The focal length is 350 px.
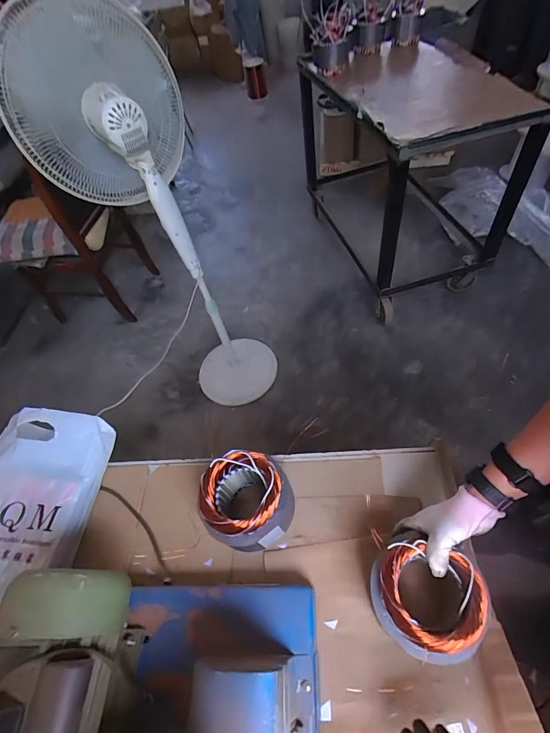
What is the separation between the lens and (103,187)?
3.616ft

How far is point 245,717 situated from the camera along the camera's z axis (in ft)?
1.121

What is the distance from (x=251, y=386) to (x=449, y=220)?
1664 millimetres

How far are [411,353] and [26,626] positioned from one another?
5.540 ft

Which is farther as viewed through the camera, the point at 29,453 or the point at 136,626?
the point at 29,453

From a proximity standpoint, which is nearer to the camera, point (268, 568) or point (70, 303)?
point (268, 568)

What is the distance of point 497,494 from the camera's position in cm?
42.8

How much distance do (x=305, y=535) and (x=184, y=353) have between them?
149.9 cm

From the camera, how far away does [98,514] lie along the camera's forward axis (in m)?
0.693

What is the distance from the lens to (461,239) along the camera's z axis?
2.143 metres

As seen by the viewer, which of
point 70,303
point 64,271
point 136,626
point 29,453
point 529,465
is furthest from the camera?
point 70,303

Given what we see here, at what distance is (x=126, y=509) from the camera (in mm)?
684

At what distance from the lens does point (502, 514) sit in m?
0.436

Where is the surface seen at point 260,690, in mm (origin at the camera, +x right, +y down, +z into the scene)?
(-14, 341, 353)

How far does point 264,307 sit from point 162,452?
39.09 inches

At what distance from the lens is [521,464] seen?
0.412 meters

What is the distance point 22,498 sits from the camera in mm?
651

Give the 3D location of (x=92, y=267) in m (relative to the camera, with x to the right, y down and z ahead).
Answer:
(-0.957, -0.521, 1.930)

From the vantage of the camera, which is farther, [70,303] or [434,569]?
[70,303]

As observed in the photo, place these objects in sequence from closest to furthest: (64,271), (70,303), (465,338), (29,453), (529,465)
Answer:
(529,465), (29,453), (465,338), (64,271), (70,303)

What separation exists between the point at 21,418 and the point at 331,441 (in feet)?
3.464

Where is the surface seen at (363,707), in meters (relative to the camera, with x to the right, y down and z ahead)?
(0.126, 0.479, 0.462)

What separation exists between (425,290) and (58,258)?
1.919 meters
